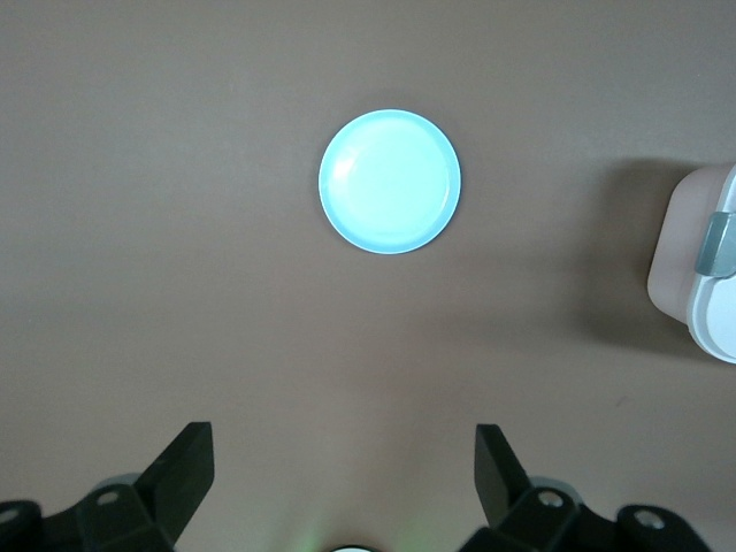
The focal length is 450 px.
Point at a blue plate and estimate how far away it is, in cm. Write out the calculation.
Pixel: (389, 171)
Edge pixels: (339, 232), (440, 131)
Size in pixels = sqrt((440 - 339)^2 + (232 - 131)^2) = 143 px
Real size: about 18.5 cm
Distance from the camera = focal length * real size / size in pixels = 450 * 18.5 / 143 = 58.2 cm
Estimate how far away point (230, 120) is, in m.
0.59
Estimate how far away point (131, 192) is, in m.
0.62
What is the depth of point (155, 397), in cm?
67.7
